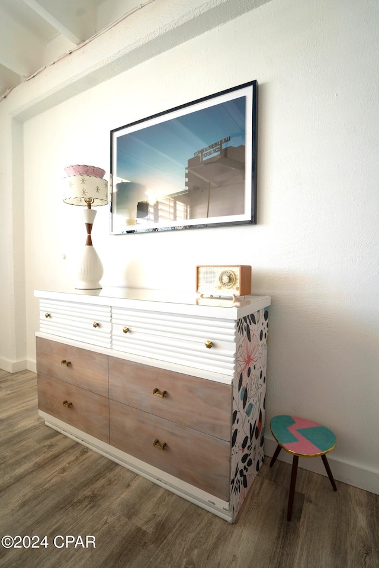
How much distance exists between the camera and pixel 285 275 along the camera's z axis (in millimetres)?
1424

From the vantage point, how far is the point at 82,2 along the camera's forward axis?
6.38 feet

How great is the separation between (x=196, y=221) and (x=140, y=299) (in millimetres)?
687

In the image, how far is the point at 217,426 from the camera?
1061 mm

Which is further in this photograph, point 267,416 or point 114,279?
point 114,279

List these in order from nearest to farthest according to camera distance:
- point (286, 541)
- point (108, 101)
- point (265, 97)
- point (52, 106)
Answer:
point (286, 541)
point (265, 97)
point (108, 101)
point (52, 106)

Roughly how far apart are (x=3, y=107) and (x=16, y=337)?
2.32 metres

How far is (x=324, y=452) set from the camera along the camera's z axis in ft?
3.59

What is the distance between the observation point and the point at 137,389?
1281 mm

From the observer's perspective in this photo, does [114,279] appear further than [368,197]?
Yes

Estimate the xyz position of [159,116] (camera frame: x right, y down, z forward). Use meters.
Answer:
(-0.20, -1.14, 1.80)

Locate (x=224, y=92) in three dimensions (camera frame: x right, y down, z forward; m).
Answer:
(0.20, -1.12, 1.53)

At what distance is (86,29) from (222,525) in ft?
10.5

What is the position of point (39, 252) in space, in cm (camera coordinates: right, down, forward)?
(-150, -32, 264)

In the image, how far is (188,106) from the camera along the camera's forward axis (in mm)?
1672

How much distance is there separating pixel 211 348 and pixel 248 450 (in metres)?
0.57

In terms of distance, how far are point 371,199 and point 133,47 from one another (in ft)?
5.78

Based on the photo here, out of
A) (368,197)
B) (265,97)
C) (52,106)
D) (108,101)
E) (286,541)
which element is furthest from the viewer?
(52,106)

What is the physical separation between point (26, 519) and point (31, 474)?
273mm

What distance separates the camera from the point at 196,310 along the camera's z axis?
1066 millimetres

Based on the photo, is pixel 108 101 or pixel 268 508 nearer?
pixel 268 508

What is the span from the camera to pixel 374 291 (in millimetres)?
1226

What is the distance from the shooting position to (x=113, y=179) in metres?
2.05
